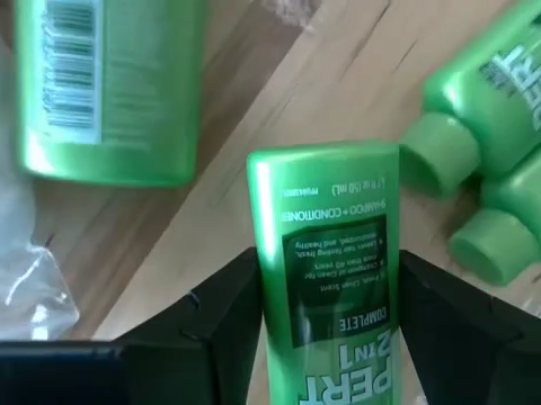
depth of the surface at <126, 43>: 7.7 cm.
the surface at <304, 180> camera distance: 8.2 cm.
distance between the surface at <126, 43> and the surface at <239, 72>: 3.5 cm.
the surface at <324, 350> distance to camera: 8.8 cm.
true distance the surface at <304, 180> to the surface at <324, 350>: 4.2 cm.
